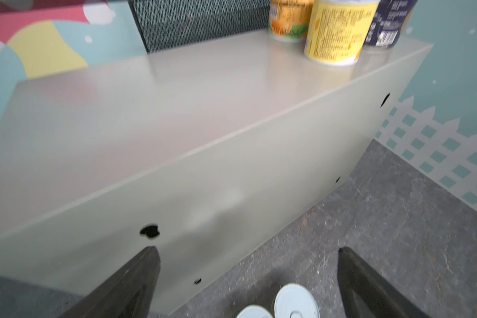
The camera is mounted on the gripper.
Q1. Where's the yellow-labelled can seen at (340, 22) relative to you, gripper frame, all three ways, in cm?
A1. Right by 11.2 cm / up by 12.2 cm / forward by 18.7 cm

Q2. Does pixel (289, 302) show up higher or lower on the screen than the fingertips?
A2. Lower

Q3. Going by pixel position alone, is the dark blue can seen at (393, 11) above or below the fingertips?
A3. Above

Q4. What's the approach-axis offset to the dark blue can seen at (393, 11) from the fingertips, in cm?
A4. 22.5 cm

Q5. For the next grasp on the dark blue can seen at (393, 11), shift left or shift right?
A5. Right

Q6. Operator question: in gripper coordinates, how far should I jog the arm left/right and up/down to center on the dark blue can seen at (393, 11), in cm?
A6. Right by 19.7 cm / up by 13.9 cm

